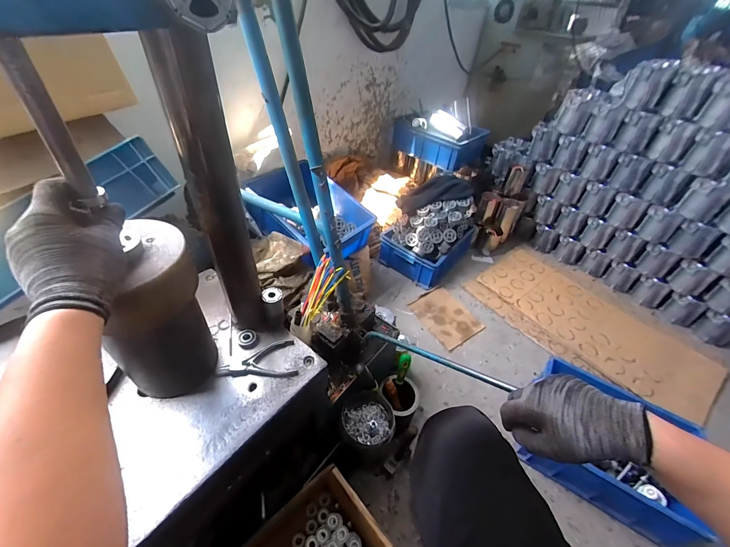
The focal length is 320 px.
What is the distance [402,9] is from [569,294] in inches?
58.22

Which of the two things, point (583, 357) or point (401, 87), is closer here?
point (583, 357)

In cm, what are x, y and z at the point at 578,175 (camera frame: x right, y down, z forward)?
(94.5, -43.3, 141.3)

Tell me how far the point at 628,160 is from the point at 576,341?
78.8 cm

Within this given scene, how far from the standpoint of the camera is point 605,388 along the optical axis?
0.957m

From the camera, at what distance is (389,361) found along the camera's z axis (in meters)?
1.044

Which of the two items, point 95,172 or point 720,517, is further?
point 95,172

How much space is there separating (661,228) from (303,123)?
1446mm

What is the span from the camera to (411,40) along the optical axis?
157.8 cm

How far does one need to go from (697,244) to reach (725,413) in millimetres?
579

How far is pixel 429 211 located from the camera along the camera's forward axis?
50.51 inches

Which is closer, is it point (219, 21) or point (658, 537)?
point (219, 21)

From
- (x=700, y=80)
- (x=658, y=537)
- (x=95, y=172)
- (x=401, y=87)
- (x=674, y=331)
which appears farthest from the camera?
(x=401, y=87)

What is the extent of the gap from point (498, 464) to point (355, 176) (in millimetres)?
1411

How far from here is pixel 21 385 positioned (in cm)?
22.4

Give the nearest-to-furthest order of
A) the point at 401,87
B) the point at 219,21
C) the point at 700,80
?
1. the point at 219,21
2. the point at 700,80
3. the point at 401,87

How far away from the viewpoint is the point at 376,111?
1.632 m

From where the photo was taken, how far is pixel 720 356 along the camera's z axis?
1322 millimetres

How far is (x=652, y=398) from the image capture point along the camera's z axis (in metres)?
1.112

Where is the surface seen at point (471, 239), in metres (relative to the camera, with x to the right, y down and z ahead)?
(0.540, -0.171, 1.613)

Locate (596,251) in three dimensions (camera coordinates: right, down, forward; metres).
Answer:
(1.069, -0.100, 1.472)

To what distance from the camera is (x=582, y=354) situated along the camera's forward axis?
1176 mm

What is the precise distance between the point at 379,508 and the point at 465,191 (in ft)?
3.580
